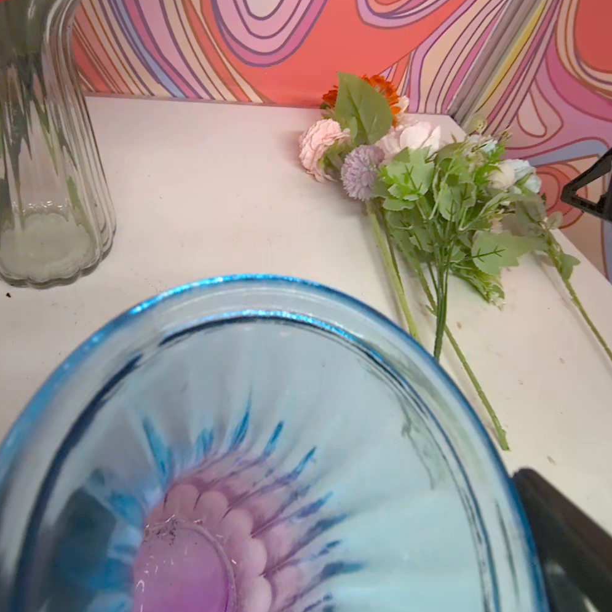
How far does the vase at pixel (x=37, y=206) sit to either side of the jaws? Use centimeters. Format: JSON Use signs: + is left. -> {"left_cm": 17.8}
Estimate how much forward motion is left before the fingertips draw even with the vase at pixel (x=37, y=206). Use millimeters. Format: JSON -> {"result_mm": 200}
